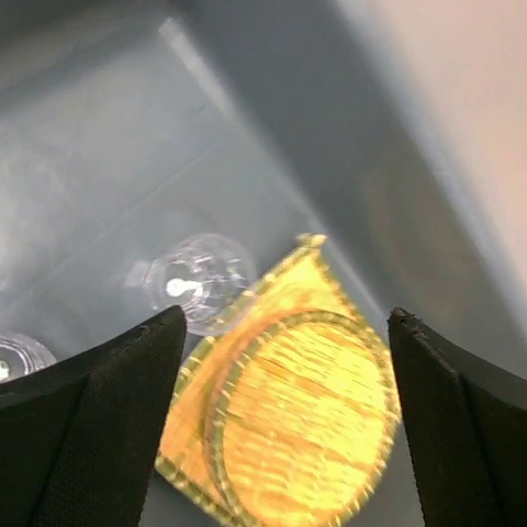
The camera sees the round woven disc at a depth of 0.36 m.
